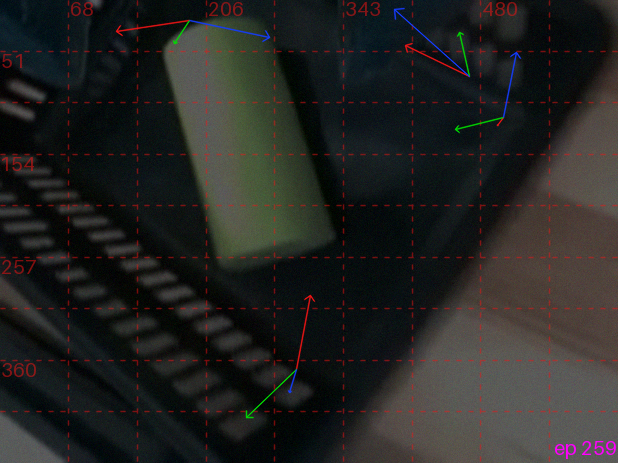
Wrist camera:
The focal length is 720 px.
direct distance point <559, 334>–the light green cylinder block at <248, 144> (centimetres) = 8.9
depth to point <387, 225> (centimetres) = 18.9
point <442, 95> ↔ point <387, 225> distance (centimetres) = 3.7
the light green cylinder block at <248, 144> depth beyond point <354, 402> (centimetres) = 4.5
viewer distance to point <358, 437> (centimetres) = 19.0
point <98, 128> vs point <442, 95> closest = point <442, 95>
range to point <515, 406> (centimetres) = 17.8
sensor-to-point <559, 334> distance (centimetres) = 17.6
